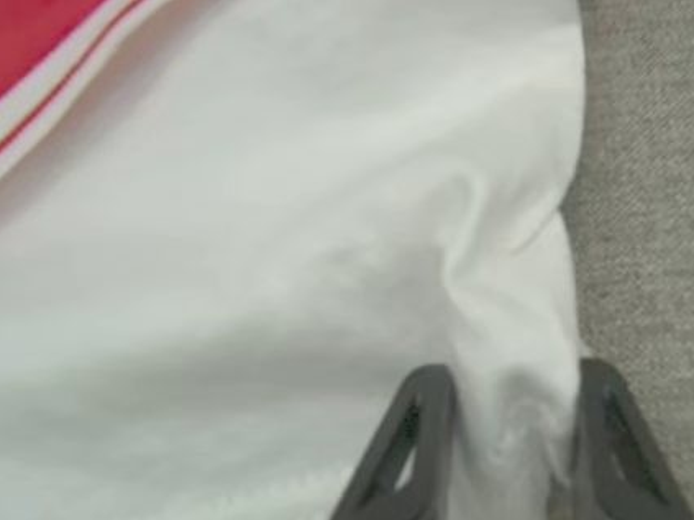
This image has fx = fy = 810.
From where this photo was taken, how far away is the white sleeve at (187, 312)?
10.5 centimetres

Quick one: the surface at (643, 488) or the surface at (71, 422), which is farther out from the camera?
the surface at (71, 422)

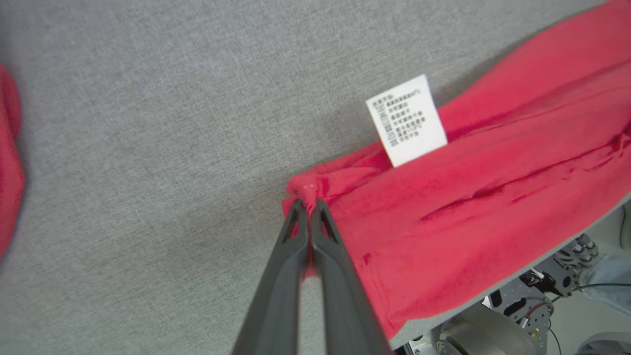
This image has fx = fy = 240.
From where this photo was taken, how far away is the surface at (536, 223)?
17.3 centimetres

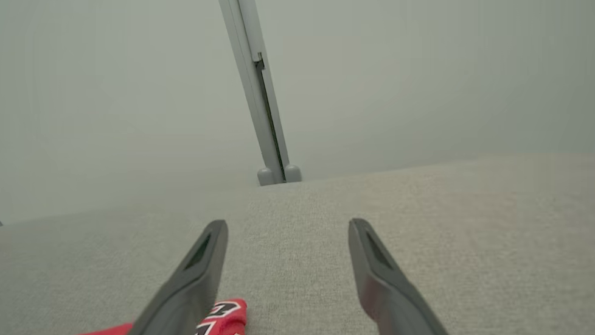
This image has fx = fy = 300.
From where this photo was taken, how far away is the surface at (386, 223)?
29.8 centimetres

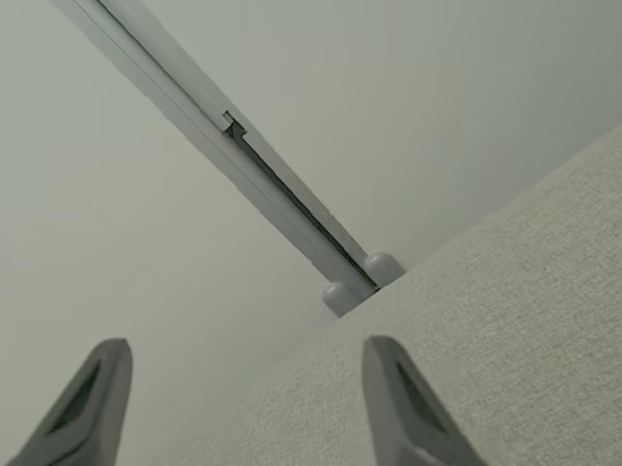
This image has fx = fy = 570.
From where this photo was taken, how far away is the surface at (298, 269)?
77.8 centimetres

